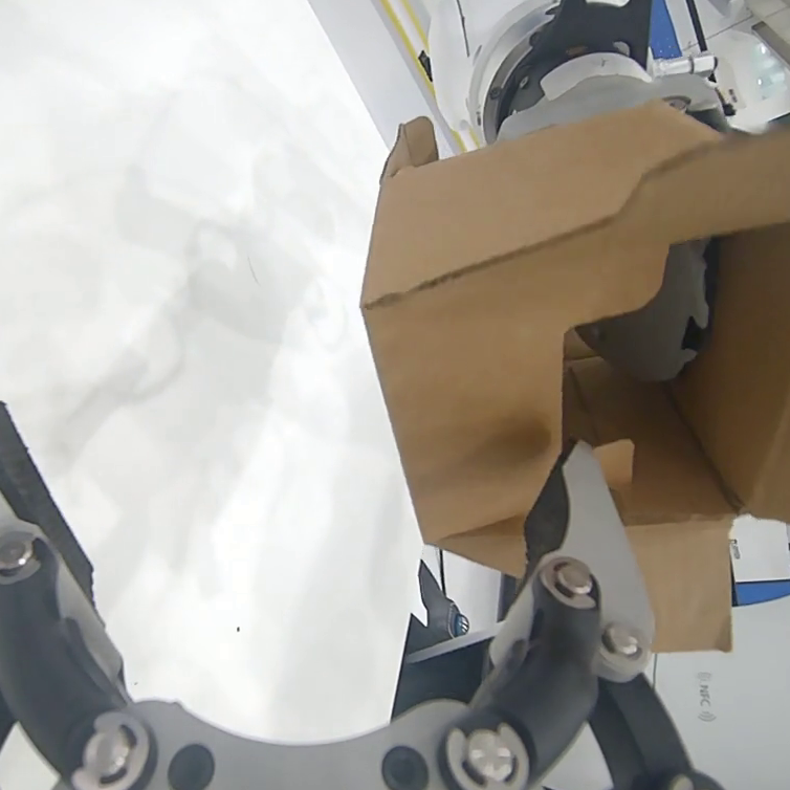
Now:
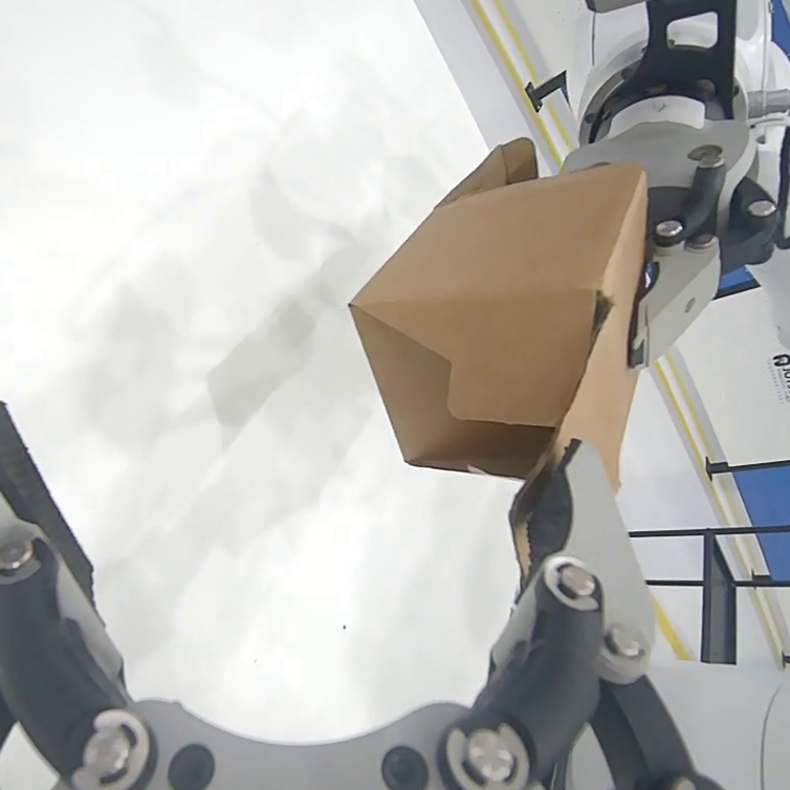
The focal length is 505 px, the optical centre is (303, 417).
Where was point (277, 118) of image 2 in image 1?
[134, 102]
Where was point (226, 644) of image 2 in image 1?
hidden
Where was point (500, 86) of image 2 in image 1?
[395, 60]
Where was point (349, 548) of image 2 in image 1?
[247, 556]
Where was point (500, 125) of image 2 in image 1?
[394, 104]
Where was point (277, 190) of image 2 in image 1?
[139, 182]
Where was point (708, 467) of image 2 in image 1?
hidden
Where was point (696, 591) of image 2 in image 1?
hidden
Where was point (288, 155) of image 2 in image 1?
[150, 143]
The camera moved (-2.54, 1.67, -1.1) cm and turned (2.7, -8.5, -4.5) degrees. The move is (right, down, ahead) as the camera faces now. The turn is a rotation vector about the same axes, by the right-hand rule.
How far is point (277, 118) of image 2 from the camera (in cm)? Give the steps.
Match in image 1: (134, 102)
Lens distortion: too large to triangulate
Depth by eye ~ 34.3 cm
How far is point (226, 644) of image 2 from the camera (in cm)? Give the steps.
Match in image 1: hidden, so can't triangulate
Depth by eye ~ 25.0 cm
